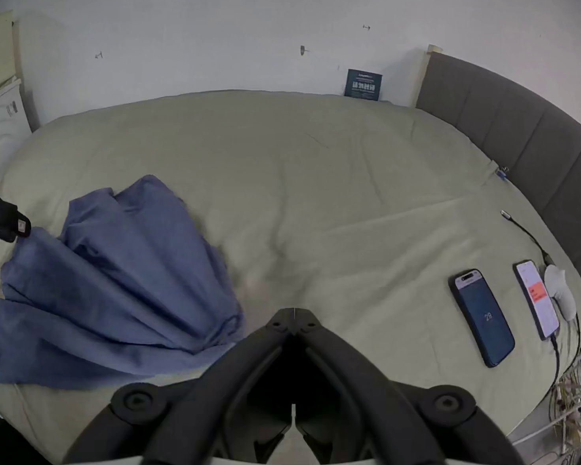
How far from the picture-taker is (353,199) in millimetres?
358

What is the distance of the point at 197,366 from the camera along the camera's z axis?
18.1cm

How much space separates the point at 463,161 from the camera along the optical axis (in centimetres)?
47.6

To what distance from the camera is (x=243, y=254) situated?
28.0 cm

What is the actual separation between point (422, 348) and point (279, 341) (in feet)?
0.73

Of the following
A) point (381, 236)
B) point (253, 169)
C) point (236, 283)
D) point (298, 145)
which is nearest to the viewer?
point (236, 283)

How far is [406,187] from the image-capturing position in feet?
1.28

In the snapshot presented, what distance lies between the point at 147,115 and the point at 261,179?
0.57 metres

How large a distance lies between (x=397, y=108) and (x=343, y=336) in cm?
91.9

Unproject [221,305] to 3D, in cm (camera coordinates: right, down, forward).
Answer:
(-7.2, 7.7, 22.2)

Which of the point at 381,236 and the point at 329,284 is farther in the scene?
the point at 381,236

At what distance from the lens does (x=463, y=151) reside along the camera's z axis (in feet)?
1.66

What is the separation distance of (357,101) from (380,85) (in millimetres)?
229

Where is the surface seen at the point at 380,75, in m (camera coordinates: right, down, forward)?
(0.423, -0.733, 0.831)

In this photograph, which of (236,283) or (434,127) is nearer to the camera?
(236,283)

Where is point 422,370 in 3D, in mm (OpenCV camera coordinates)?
(145, 159, 195)

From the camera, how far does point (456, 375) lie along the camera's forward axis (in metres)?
0.18

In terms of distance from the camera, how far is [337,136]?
0.51 meters

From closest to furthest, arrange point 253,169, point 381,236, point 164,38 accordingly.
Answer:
point 381,236 < point 253,169 < point 164,38

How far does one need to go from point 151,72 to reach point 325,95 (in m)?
0.80

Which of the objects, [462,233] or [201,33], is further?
[201,33]

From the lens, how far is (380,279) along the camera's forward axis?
0.882 ft

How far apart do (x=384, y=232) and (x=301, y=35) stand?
897 millimetres
